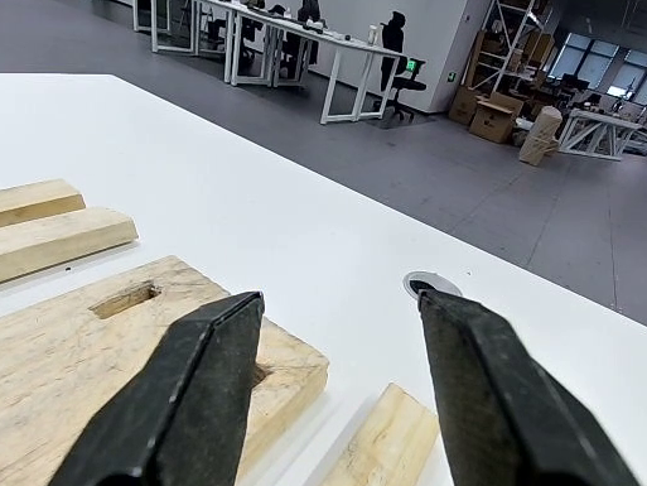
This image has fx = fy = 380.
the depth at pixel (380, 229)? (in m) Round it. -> Around 0.43 m.
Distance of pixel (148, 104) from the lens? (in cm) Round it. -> Its depth is about 63 cm.
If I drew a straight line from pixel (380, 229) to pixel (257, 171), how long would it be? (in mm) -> It comes to 176 mm.
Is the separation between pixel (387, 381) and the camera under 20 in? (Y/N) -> Y
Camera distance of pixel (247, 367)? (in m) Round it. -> Looks like 0.09 m.
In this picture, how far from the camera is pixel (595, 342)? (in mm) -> The depth is 323 mm.
